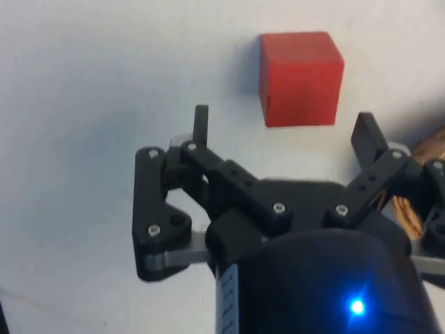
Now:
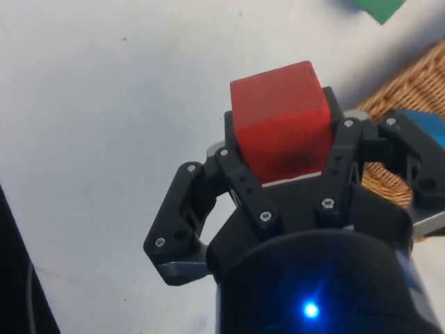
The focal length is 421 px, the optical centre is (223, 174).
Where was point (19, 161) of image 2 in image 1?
out of view
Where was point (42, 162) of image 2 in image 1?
[26, 151]
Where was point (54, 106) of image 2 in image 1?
[55, 78]
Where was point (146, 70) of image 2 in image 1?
[195, 46]
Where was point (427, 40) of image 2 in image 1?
out of view
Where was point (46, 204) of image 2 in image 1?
[22, 204]
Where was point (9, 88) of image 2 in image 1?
out of view
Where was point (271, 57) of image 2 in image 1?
[365, 51]
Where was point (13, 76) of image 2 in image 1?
[2, 28]
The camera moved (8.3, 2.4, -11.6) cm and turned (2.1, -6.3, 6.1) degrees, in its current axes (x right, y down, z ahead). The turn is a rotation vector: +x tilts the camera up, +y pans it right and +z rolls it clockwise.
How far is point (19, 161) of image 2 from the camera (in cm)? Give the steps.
Same point in image 1: out of view, so can't triangulate
Depth by eye ≈ 50.2 cm
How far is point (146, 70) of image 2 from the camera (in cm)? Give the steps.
Same point in image 1: (195, 46)
Lens distortion: small
With the camera's turn undone = (195, 46) rotated by (-2.1, 6.3, -6.1) degrees = (229, 64)
Parallax in x = 229 - 146 = 83 px
Pixels from centre = 229 - 223 = 6 px
Depth = (focal length × move right - pixels from centre × move ahead) / parallax = (421 × 8.3 - 6 × (-11.6)) / 83 = (3494.3 - (-69.6)) / 83 = 3563.9 / 83 = 42.9 cm
